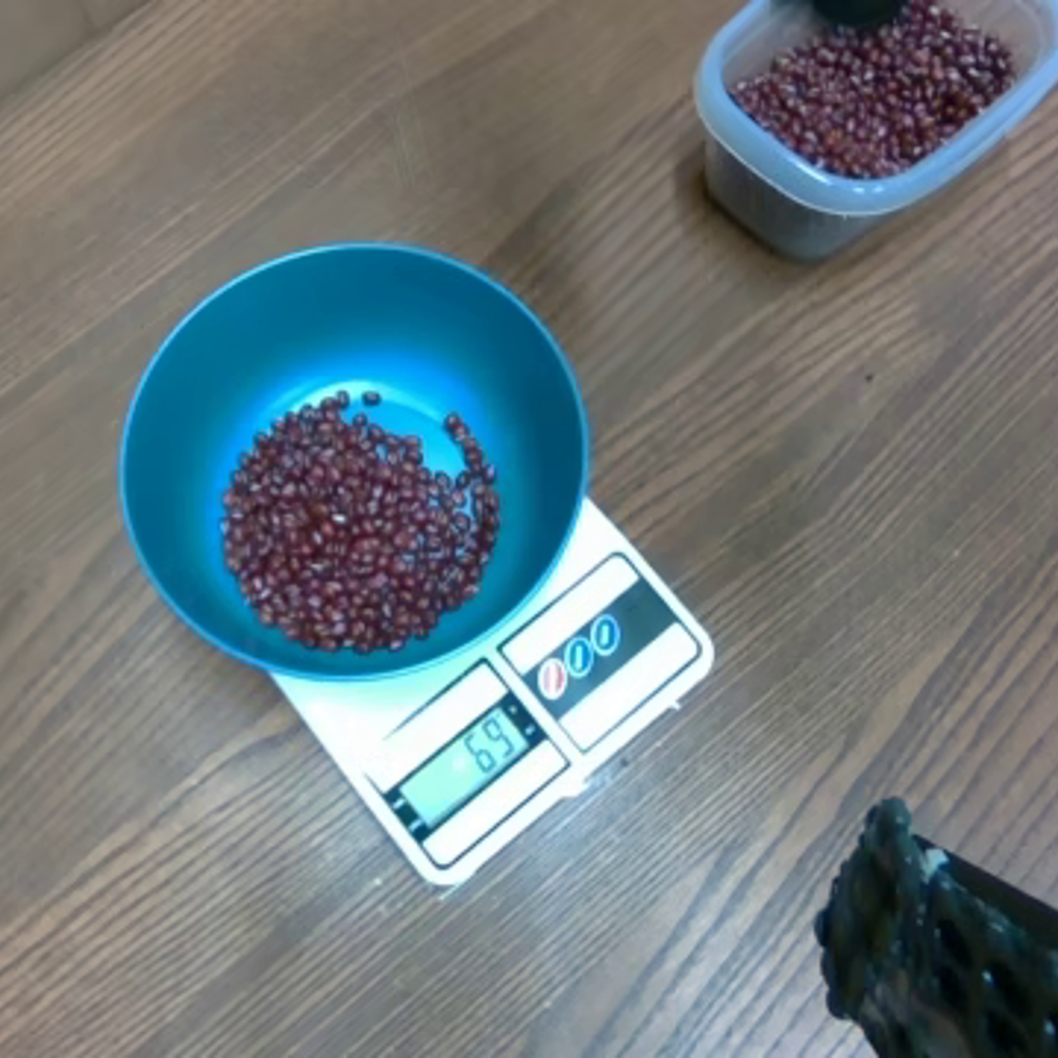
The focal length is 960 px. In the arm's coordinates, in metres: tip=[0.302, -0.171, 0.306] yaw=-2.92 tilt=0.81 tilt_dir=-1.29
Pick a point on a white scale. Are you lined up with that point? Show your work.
White scale: at (468, 739)
Spot straight below the gripper: (438, 880)
Gap right in the picture ~ 0.013 m
Gap up in the picture ~ 0.054 m
Picture right, in the arm's axes = (cos(yaw), sin(yaw)) = (cos(-2.92), sin(-2.92)) = (-0.976, -0.220)
Picture up, in the arm's axes = (-sin(yaw), cos(yaw)) = (0.220, -0.976)
Move = gap right * picture right + gap up * picture up = 0.013 * (-0.976, -0.220) + 0.054 * (0.220, -0.976) = (-0.001, -0.056) m
Goal = tip + move = (0.302, -0.171) + (-0.001, -0.056) = (0.301, -0.227) m
Length of the move = sqrt((-0.001)**2 + (-0.056)**2) = 0.056 m
Lined up (within 0.02 m)? 0.056 >= 0.02, so no
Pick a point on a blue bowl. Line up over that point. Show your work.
Blue bowl: at (357, 318)
Spot straight below the gripper: (438, 880)
Gap right in the picture ~ -0.032 m
Gap up in the picture ~ 0.218 m
Picture right, in the arm's axes = (cos(yaw), sin(yaw)) = (cos(-2.92), sin(-2.92)) = (-0.976, -0.220)
Picture up, in the arm's axes = (-sin(yaw), cos(yaw)) = (0.220, -0.976)
Move = gap right * picture right + gap up * picture up = -0.032 * (-0.976, -0.220) + 0.218 * (0.220, -0.976) = (0.079, -0.206) m
Goal = tip + move = (0.302, -0.171) + (0.079, -0.206) = (0.381, -0.377) m
Length of the move = sqrt(0.079**2 + (-0.206)**2) = 0.221 m
Already lined up (within 0.02 m)? 0.221 >= 0.02, so no
